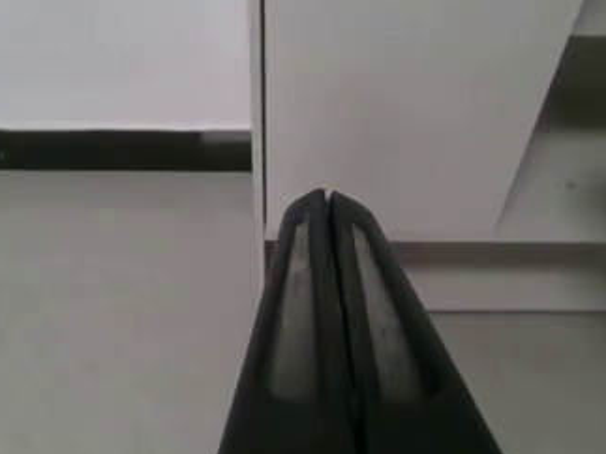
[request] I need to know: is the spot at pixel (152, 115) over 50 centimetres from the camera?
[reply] yes
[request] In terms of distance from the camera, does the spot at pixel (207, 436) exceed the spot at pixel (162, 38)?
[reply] no
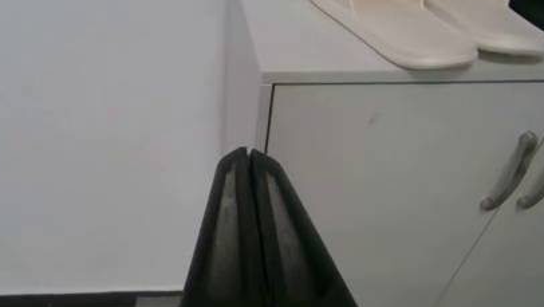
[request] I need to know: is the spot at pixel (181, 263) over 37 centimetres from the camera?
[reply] yes
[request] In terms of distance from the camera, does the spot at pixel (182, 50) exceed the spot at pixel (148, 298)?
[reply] no
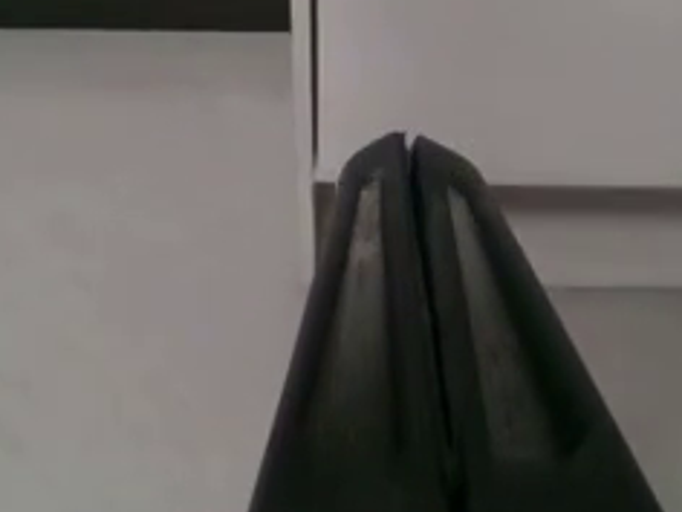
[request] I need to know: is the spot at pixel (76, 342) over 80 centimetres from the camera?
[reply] no
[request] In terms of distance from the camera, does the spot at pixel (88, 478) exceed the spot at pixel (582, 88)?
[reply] yes
